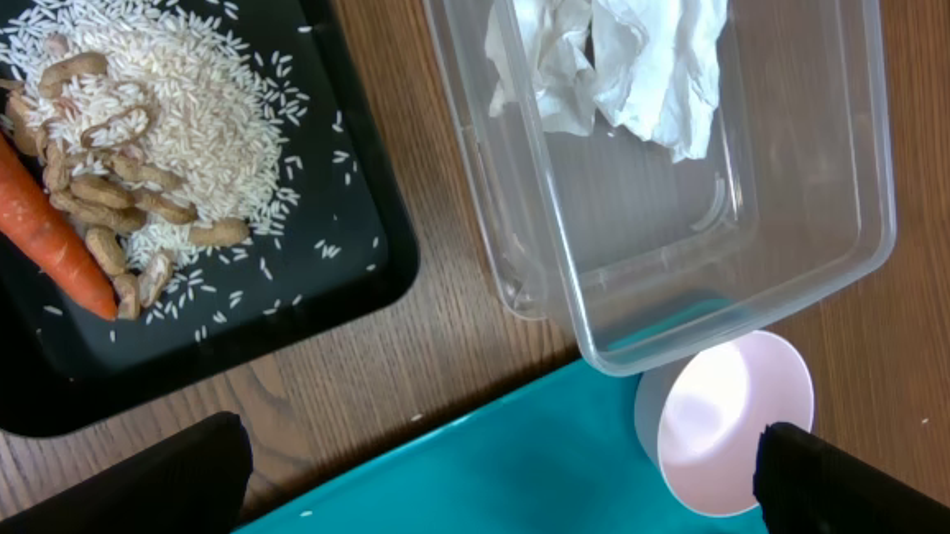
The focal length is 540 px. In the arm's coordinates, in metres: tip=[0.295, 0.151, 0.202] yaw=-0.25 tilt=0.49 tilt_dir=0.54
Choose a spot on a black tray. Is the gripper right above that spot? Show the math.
Black tray: at (63, 377)
Where the gripper would land: (367, 272)
Gap right in the picture ≈ -0.141 m
Gap up in the picture ≈ -0.045 m
Picture right, in the arm's axes = (cos(yaw), sin(yaw)) = (cos(-0.25), sin(-0.25)) = (0.969, -0.247)
Picture up, in the arm's axes = (-sin(yaw), cos(yaw)) = (0.247, 0.969)
Move = gap right × picture right + gap up × picture up = -0.141 × (0.969, -0.247) + (-0.045) × (0.247, 0.969) = (-0.148, -0.009) m
New position = tip + move = (0.295, 0.151) + (-0.148, -0.009) = (0.147, 0.142) m
Length of the move = √((-0.148)² + (-0.009)²) = 0.148 m
Lined up (within 0.02 m)? 0.148 ≥ 0.02, so no
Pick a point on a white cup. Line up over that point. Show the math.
White cup: at (735, 390)
Where the gripper would land: (367, 272)
Gap right in the picture ≈ 0.249 m
Gap up in the picture ≈ -0.092 m
Picture right, in the arm's axes = (cos(yaw), sin(yaw)) = (cos(-0.25), sin(-0.25)) = (0.969, -0.247)
Picture up, in the arm's axes = (-sin(yaw), cos(yaw)) = (0.247, 0.969)
Move = gap right × picture right + gap up × picture up = 0.249 × (0.969, -0.247) + (-0.092) × (0.247, 0.969) = (0.219, -0.151) m
New position = tip + move = (0.295, 0.151) + (0.219, -0.151) = (0.514, 0.000) m
Length of the move = √(0.219² + (-0.151)²) = 0.266 m
Lined up to begin with (within 0.02 m)? 0.266 ≥ 0.02, so no
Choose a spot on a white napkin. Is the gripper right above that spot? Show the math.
White napkin: at (640, 0)
Where the gripper would land: (367, 272)
Gap right in the picture ≈ 0.116 m
Gap up in the picture ≈ 0.133 m
Picture right, in the arm's axes = (cos(yaw), sin(yaw)) = (cos(-0.25), sin(-0.25)) = (0.969, -0.247)
Picture up, in the arm's axes = (-sin(yaw), cos(yaw)) = (0.247, 0.969)
Move = gap right × picture right + gap up × picture up = 0.116 × (0.969, -0.247) + 0.133 × (0.247, 0.969) = (0.145, 0.100) m
New position = tip + move = (0.295, 0.151) + (0.145, 0.100) = (0.440, 0.251) m
Length of the move = √(0.145² + 0.100²) = 0.176 m
Lined up (within 0.02 m)? 0.176 ≥ 0.02, so no
